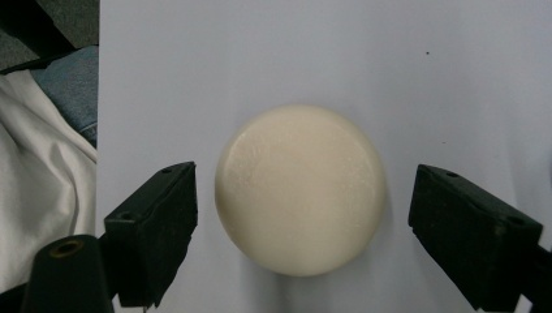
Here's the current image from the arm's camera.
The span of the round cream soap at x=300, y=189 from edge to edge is 0.06 m.
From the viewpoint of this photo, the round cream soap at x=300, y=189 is 0.10 m away.
